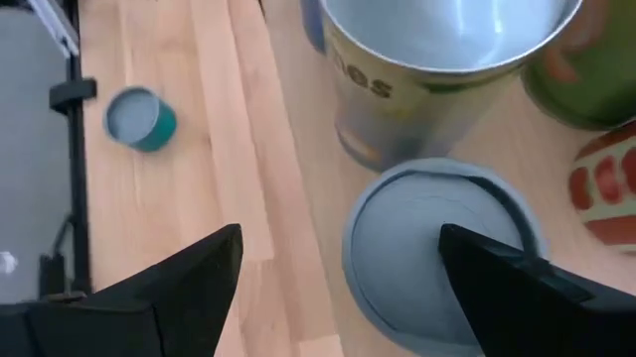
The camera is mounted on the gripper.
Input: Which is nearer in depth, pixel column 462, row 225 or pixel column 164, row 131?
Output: Pixel column 462, row 225.
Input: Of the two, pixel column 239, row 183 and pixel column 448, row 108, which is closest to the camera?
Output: Pixel column 448, row 108.
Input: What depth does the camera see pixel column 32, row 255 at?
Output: 33.9 cm.
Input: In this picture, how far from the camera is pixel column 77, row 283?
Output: 32.2 cm.
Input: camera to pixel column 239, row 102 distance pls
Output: 35.6 cm.
